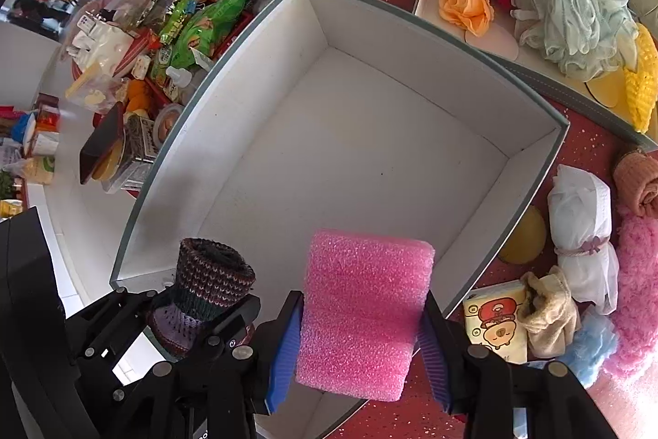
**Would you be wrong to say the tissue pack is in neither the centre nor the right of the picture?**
Yes.

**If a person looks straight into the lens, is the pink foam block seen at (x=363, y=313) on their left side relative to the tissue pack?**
No.

